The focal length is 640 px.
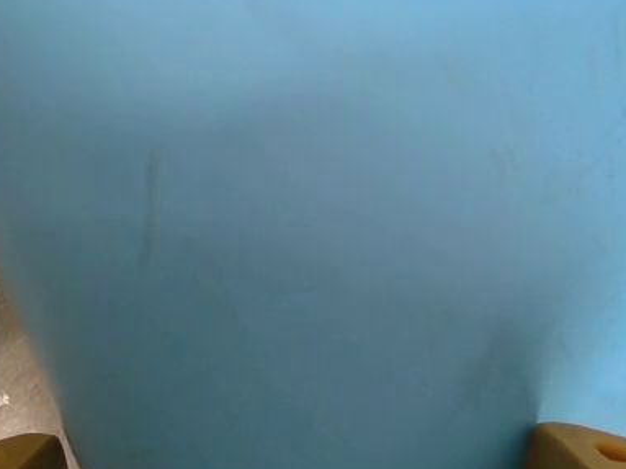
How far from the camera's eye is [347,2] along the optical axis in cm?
7.5

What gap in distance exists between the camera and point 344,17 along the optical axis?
0.07 meters

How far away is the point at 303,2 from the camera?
0.07 meters

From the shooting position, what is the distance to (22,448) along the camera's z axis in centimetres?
8.3

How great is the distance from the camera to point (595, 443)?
0.08m

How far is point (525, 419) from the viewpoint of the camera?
3.72 inches

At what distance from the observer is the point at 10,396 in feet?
0.38

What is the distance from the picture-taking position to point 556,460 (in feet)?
0.28

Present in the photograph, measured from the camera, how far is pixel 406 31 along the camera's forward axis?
0.256ft
